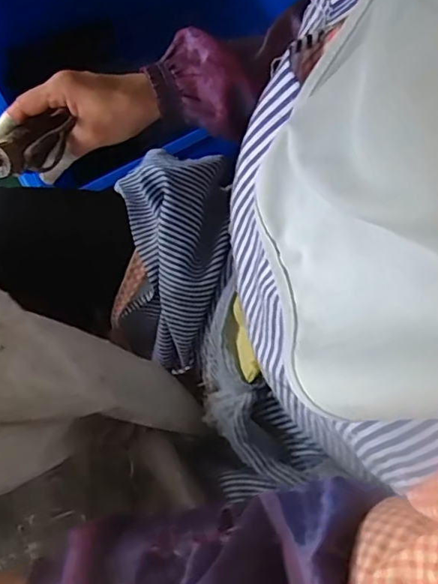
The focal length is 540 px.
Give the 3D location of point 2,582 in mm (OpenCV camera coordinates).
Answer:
(-134, 176, 323)

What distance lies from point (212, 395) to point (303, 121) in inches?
13.82

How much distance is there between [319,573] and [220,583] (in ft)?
0.170

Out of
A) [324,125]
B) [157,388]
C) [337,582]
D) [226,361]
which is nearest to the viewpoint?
[324,125]

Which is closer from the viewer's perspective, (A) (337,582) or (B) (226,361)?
(A) (337,582)

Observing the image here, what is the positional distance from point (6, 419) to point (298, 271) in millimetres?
262

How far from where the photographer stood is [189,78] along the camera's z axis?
0.412 metres

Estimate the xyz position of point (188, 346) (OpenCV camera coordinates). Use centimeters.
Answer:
(-3.5, 5.4, 55.4)

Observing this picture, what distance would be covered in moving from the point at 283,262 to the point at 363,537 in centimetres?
13.6

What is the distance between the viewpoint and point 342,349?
0.718ft

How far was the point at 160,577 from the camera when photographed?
0.993 ft

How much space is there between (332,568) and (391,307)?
13.8cm

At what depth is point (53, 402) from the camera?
1.320ft

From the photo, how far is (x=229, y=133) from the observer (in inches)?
17.45

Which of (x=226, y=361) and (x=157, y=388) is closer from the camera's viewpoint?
(x=226, y=361)

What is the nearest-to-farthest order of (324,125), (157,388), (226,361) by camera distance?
(324,125)
(226,361)
(157,388)

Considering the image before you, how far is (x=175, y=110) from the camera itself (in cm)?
42.5

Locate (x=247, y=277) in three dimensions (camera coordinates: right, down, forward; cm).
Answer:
(1.5, -1.0, 32.6)

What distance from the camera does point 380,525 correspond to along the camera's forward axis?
10.87 inches

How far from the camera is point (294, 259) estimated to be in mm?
260

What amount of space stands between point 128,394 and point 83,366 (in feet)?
0.190

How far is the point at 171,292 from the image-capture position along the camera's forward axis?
0.528 m
